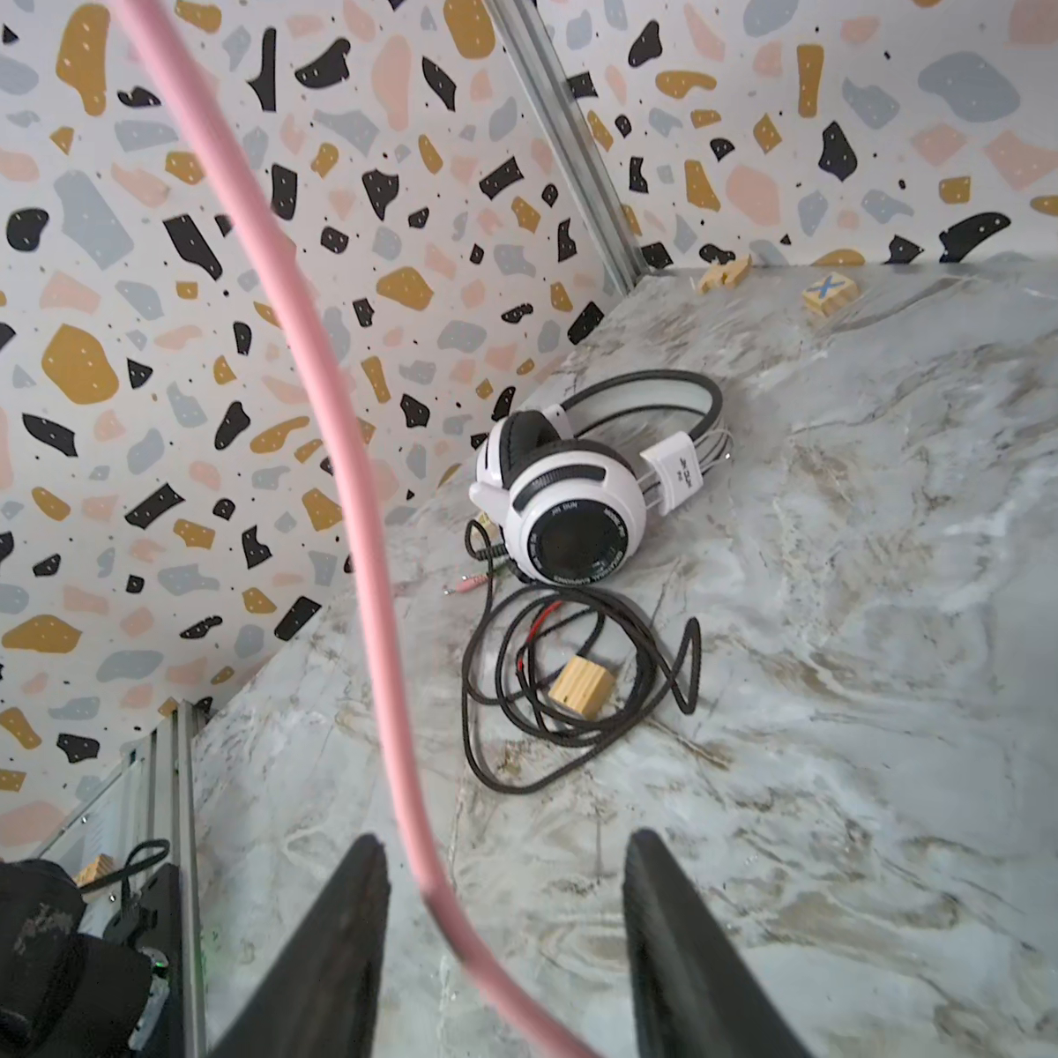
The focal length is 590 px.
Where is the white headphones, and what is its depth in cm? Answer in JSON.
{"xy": [562, 494], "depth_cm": 37.6}
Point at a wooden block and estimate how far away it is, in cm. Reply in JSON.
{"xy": [832, 292], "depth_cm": 47.6}
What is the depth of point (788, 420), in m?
0.43
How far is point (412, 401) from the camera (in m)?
0.70
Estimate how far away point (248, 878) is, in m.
0.44
